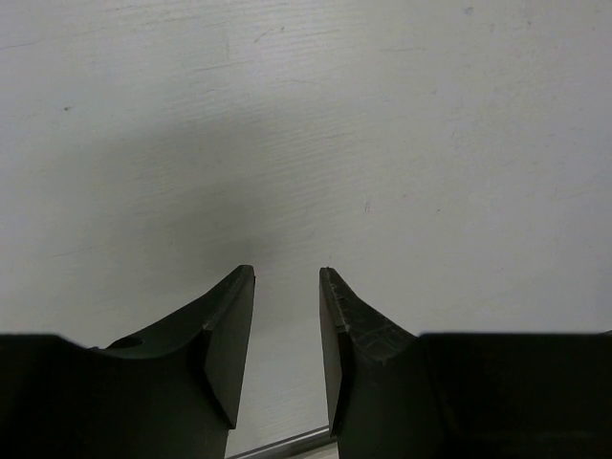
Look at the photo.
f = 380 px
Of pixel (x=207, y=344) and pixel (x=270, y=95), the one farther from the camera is pixel (x=270, y=95).
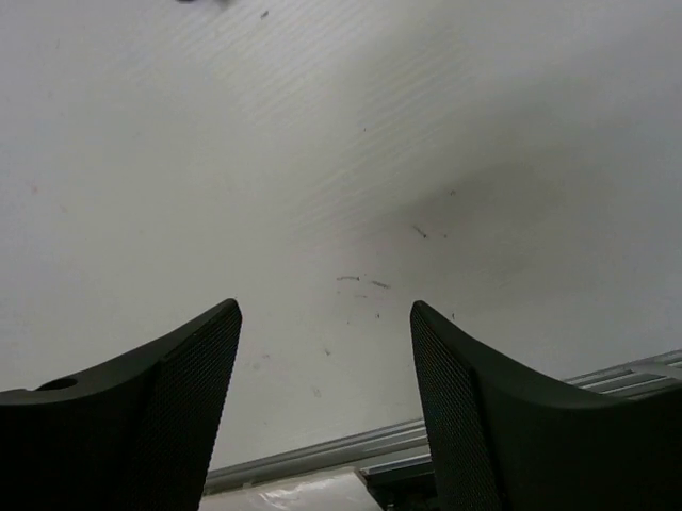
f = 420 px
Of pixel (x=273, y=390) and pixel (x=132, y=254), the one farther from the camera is pixel (x=273, y=390).
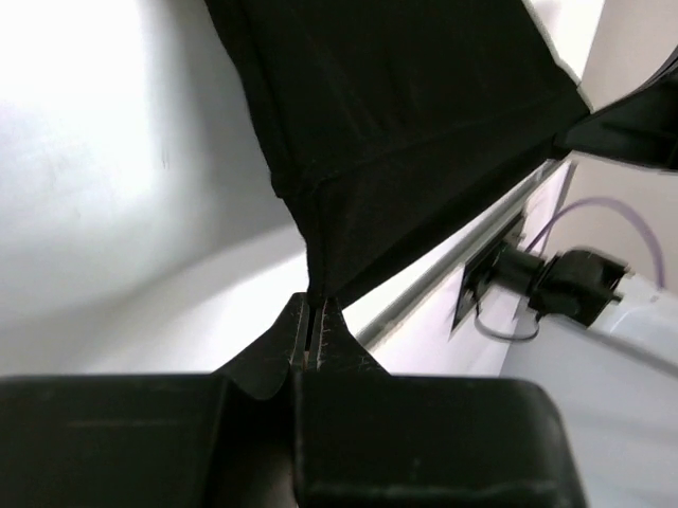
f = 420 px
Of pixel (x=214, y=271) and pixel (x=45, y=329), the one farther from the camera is pixel (x=214, y=271).
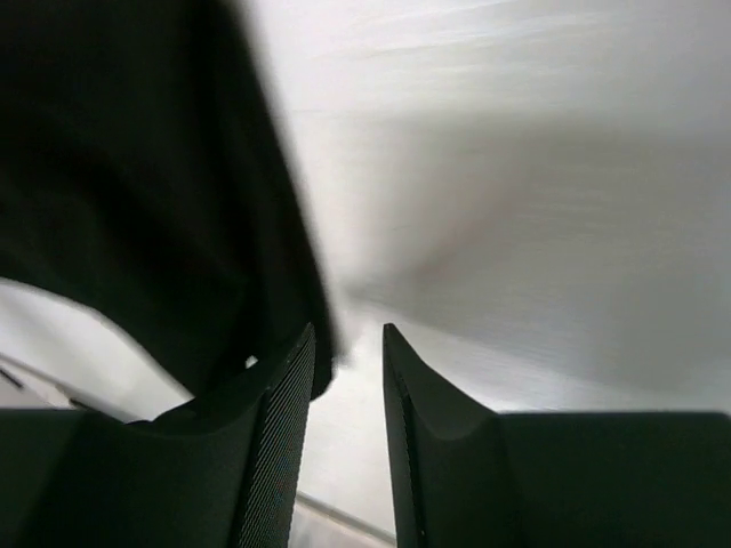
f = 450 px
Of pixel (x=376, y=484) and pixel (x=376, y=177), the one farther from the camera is pixel (x=376, y=484).
